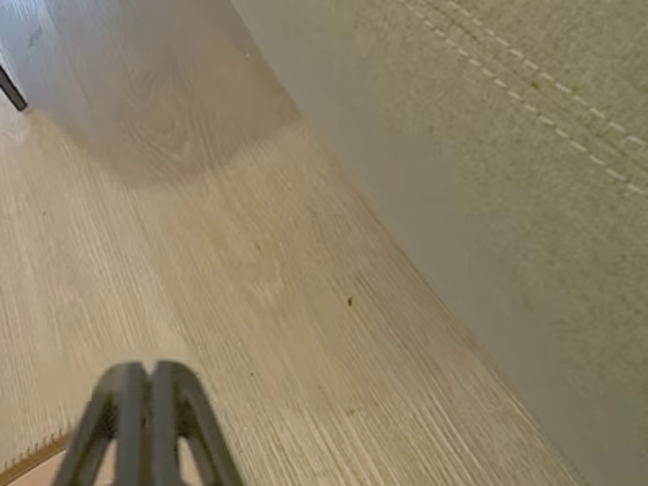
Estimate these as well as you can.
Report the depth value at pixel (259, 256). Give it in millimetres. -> Pixel (259, 256) sits about 711 millimetres away.
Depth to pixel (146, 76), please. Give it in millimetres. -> It's roughly 942 millimetres from the lens.
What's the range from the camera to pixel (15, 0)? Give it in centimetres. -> Maybe 123.2 centimetres.
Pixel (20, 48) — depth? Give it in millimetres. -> About 1136 millimetres.
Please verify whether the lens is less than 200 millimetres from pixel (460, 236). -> no
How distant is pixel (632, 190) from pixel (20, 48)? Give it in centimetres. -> About 108.6 centimetres.
